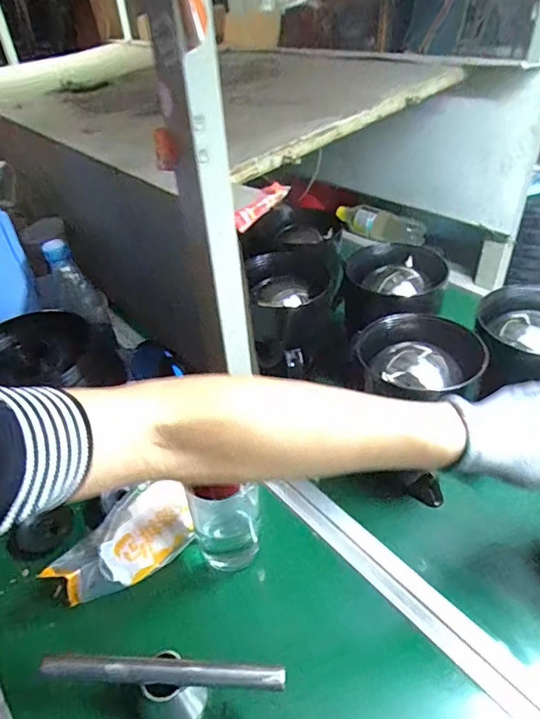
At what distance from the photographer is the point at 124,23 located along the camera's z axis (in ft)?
5.460

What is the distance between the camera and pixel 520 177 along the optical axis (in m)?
0.793

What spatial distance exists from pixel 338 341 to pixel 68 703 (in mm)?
486

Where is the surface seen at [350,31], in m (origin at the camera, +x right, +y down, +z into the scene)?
(0.268, -1.093, 1.660)

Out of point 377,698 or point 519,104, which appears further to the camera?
point 519,104

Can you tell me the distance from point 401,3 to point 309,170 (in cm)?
60.5

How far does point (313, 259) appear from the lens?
71.6 cm

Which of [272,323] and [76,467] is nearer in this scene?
[76,467]

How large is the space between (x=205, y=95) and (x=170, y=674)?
455mm

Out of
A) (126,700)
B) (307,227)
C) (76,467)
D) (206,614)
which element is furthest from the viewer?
(307,227)

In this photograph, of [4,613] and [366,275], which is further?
[366,275]

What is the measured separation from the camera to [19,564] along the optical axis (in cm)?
54.8

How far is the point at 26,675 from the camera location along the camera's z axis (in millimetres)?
461

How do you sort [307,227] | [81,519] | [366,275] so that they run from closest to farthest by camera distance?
[81,519], [366,275], [307,227]

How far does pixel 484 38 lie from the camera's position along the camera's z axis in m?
1.330

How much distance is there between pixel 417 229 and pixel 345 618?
79.4 centimetres

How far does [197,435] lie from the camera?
30.2 centimetres

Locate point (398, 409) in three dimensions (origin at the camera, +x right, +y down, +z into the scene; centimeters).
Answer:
(9.4, 3.7, 36.4)

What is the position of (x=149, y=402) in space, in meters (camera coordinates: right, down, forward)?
(-0.071, 0.025, 0.296)

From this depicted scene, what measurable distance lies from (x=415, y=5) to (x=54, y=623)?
152.3 cm

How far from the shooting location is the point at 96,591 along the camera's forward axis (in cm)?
49.8

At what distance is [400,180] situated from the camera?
42.21 inches

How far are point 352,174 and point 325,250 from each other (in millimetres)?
458
